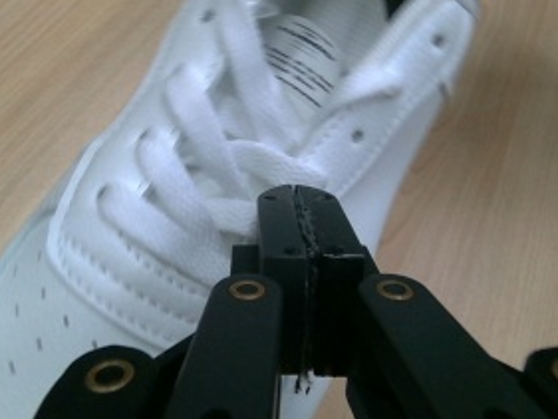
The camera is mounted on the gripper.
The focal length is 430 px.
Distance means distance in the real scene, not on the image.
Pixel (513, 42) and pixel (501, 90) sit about 47 millimeters from each other.
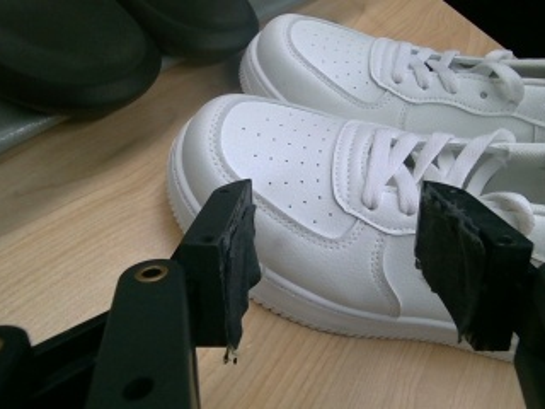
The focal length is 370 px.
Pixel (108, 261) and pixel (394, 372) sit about 156 millimeters from each other.
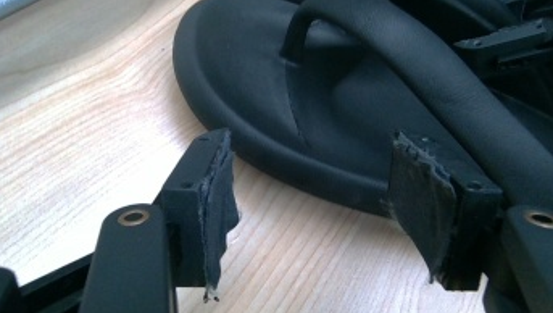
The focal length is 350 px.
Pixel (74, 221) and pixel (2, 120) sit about 56 millimeters from each other.
